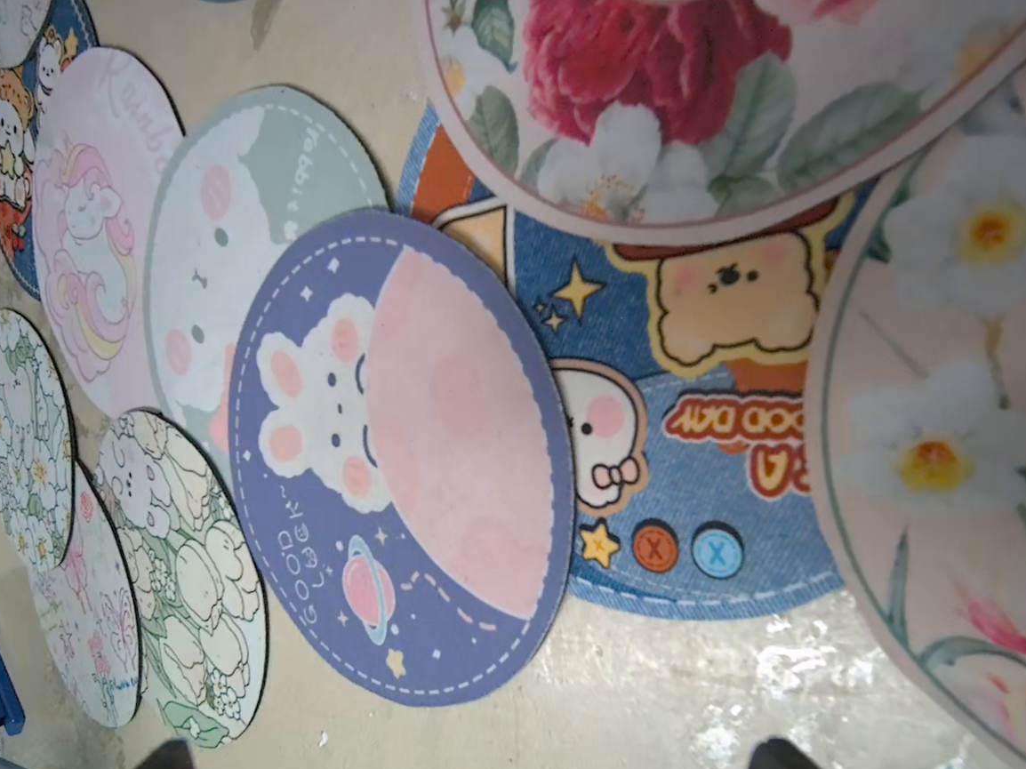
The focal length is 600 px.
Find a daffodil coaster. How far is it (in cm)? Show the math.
Location: (25, 441)
Edges: (19, 315), (28, 566)
Size in the image = sqrt((28 - 19)^2 + (566 - 315)^2) = 251 px
Physical size ≈ 17.7 cm
Distance from the camera = focal length * physical size / size in the image = 600 * 17.7 / 251 = 42.3 cm
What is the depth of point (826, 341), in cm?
14.4
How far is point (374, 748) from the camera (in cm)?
26.2
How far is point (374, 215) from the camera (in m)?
0.218
